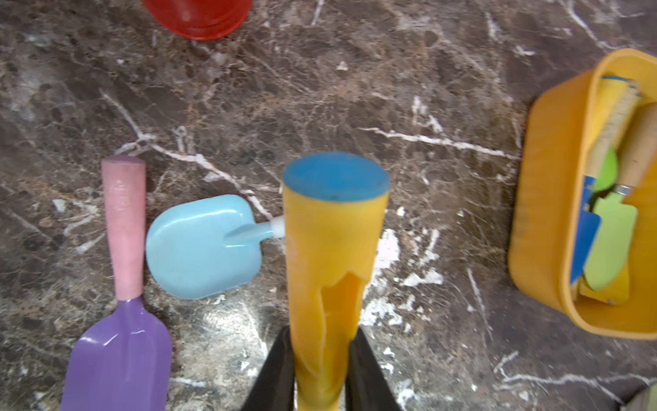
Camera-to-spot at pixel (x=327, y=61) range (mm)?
About 229 mm
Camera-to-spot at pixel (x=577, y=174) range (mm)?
About 214 mm
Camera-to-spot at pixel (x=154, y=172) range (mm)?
About 197 mm
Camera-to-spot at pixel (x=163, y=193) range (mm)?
About 200 mm
